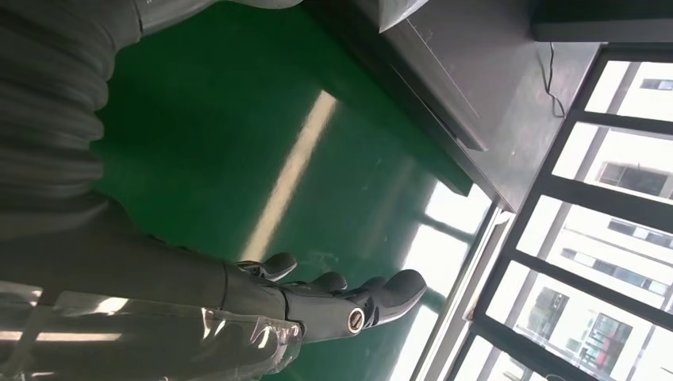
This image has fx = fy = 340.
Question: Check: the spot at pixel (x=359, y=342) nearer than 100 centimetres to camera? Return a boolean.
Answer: True

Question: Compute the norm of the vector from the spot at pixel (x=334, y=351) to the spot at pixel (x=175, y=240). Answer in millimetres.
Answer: About 312 millimetres.

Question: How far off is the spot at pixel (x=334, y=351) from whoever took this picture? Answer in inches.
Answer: The camera is 19.6 inches from the spot at pixel (x=334, y=351).

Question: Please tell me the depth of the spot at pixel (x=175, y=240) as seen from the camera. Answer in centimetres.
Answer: I'd say 28.9 centimetres.

